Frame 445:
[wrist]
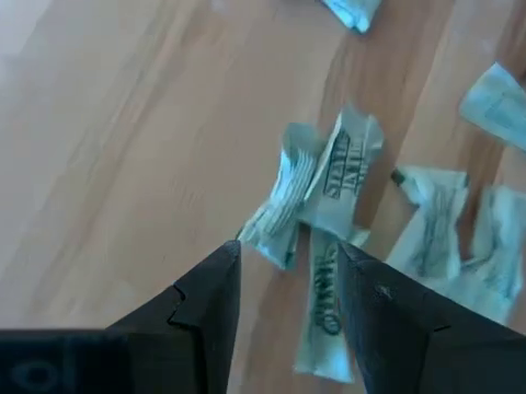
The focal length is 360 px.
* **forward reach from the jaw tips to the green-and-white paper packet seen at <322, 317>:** 2 cm
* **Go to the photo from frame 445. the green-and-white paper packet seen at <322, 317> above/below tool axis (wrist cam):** down: 4 cm
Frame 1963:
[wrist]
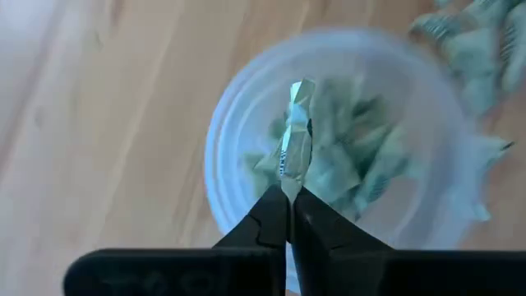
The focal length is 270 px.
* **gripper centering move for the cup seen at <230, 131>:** left: 4 cm / up: 0 cm
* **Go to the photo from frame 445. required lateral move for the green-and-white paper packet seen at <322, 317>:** right
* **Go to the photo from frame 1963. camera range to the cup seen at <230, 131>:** 19 cm
